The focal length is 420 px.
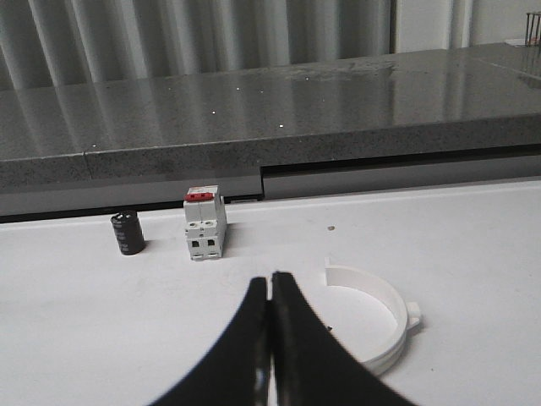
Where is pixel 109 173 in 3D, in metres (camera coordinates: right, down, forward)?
(-0.212, -0.026, 0.561)

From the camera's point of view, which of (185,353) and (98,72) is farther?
(98,72)

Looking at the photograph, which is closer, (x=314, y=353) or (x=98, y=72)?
(x=314, y=353)

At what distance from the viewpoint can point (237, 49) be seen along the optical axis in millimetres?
1047

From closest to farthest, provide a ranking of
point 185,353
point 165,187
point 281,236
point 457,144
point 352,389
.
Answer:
point 352,389 → point 185,353 → point 281,236 → point 457,144 → point 165,187

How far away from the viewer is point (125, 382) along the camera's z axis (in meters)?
0.331

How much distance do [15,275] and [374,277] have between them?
401 millimetres

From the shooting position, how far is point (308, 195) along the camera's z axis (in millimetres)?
598

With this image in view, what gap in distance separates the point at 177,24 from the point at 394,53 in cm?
54.3

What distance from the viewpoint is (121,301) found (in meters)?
0.422

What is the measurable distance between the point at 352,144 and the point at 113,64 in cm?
79.1

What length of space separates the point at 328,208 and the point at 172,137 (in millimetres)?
237

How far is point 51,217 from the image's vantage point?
62.3 centimetres

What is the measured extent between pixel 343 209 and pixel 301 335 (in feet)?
1.568

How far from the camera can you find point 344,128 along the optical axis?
1.798 ft

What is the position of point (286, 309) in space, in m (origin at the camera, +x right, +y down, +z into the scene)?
(0.004, 0.026, 0.092)

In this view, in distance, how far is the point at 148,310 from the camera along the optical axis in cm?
40.5

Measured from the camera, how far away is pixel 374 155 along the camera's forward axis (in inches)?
21.57

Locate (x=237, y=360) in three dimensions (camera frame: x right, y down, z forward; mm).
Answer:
(-5, 29, 73)

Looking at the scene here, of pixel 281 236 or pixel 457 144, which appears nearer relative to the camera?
pixel 281 236

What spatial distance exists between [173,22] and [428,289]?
90.3 centimetres

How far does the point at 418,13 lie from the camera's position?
3.317 ft

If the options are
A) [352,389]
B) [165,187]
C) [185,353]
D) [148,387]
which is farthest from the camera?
[165,187]
